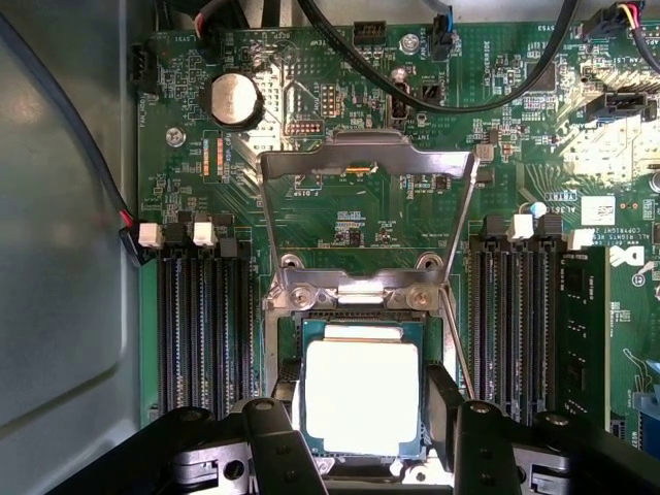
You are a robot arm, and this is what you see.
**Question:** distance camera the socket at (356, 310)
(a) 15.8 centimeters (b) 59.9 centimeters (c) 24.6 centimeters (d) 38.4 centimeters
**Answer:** (a)

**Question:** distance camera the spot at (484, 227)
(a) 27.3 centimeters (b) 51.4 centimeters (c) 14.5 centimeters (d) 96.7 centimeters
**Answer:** (c)

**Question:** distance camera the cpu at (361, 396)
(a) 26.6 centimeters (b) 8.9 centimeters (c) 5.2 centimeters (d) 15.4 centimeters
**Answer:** (d)

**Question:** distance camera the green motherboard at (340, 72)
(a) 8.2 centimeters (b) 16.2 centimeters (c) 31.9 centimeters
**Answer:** (b)

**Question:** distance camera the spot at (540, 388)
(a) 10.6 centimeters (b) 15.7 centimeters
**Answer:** (b)

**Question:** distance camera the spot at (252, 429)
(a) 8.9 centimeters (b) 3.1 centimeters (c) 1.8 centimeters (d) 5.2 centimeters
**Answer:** (a)

